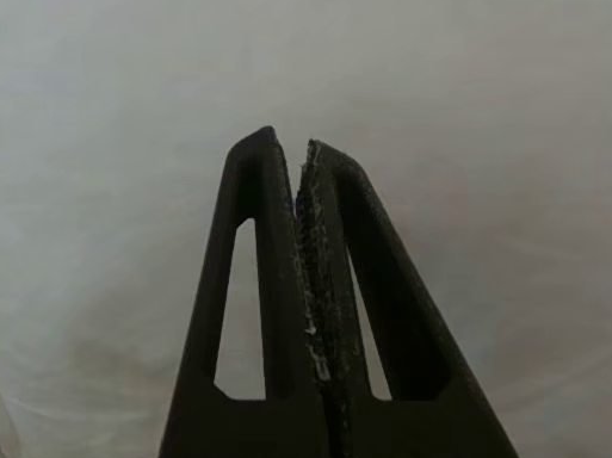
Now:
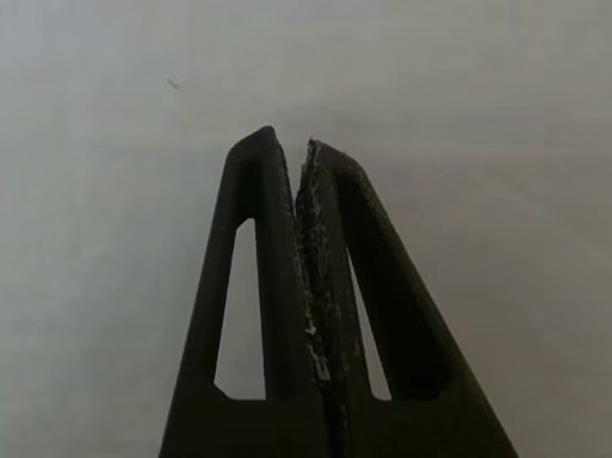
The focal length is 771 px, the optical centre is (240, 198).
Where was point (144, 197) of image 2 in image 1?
[310, 28]
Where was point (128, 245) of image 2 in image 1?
[289, 73]
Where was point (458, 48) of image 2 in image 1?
out of view
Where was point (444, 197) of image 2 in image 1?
[592, 41]
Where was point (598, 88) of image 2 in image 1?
out of view
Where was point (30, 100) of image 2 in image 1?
out of view
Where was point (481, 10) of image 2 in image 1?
out of view
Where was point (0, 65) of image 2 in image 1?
out of view
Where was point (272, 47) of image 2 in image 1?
out of view
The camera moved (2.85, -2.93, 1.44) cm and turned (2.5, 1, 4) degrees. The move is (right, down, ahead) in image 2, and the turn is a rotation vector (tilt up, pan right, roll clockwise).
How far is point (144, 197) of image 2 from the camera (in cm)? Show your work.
Same point in image 1: (310, 28)
Lens distortion: small
Corrected for the turn = (310, 28) rotated by (-2.5, -1, -4) degrees = (285, 59)
Disparity in x = 285 - 144 = 141 px
Pixels from centre = 285 - 240 = 45 px
Depth = (focal length × move right - pixels from centre × move ahead) / disparity = (771 × 2.85 - 45 × 1.44) / 141 = (2197.35 - 64.8) / 141 = 2132.55 / 141 = 15.1 cm
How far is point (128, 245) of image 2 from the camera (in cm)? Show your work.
Same point in image 1: (289, 73)
Lens distortion: small
Corrected for the turn = (289, 73) rotated by (-2.5, -1, -4) degrees = (268, 105)
Disparity in x = 268 - 128 = 140 px
Pixels from centre = 268 - 240 = 28 px
Depth = (focal length × move right - pixels from centre × move ahead) / disparity = (771 × 2.85 - 28 × 1.44) / 140 = (2197.35 - 40.32) / 140 = 2157.03 / 140 = 15.4 cm
